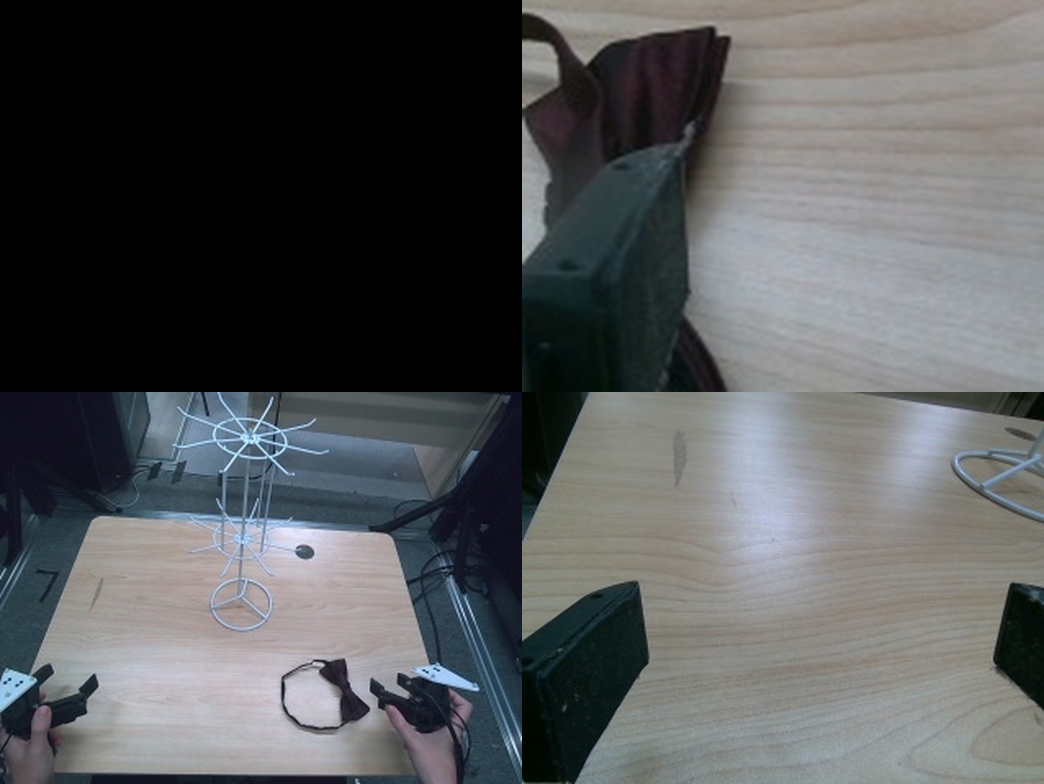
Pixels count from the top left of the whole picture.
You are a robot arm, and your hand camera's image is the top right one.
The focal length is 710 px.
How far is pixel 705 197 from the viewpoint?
0.179 meters

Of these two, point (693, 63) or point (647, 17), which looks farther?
point (647, 17)

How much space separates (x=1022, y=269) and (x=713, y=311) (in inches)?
2.80

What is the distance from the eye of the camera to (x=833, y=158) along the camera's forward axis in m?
0.177

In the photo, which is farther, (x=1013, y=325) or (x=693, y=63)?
(x=693, y=63)

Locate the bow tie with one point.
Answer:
(631, 106)

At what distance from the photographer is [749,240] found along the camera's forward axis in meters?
0.172

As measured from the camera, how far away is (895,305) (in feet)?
0.522

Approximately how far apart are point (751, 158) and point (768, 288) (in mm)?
35

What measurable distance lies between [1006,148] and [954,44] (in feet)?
0.112

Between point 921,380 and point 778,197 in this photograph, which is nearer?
point 921,380

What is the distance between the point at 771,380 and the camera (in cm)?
15.7

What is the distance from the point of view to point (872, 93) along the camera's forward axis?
7.22 inches

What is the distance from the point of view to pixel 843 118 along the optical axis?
0.597ft

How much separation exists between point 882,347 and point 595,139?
0.085 metres

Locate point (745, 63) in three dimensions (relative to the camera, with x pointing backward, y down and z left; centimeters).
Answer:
(-19.5, -3.7, 1.0)

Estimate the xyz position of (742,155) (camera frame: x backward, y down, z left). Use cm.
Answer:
(-18.3, -1.1, 1.0)

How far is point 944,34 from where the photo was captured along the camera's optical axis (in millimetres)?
187
